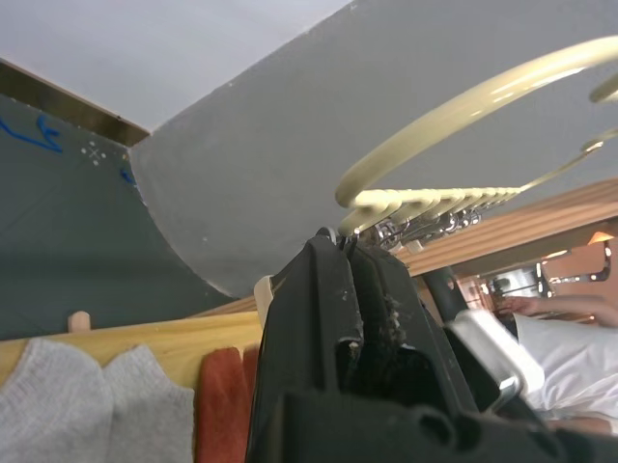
what is distance between the spot at (253,431) and the metal clip @ (387,232)
(in meters) Answer in JSON.

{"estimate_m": 0.074}

Please report the distance between the lens and the spot at (331,285). (in meters) Answer in JSON.

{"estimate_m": 0.072}

Give the depth of the metal clip @ (387,232) relative to the camera. (in meters) Answer in JSON.

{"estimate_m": 0.121}

For this image, determine the depth of the spot at (253,431). (in meters) Answer in JSON.

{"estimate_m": 0.064}

Measure how far the spot at (409,285) and the spot at (309,435) are from each other. (in meters) Answer in JSON.

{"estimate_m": 0.036}

Between the spot at (411,330) and the spot at (331,285), what's the distance, in meters? Answer in JSON.

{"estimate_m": 0.017}

Between the spot at (152,326) and the spot at (424,135), how far is it, in meters? Answer in JSON.

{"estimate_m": 0.357}

How far away from the viewer does the spot at (409,285) sit, in meters? Answer in JSON.

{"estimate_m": 0.075}

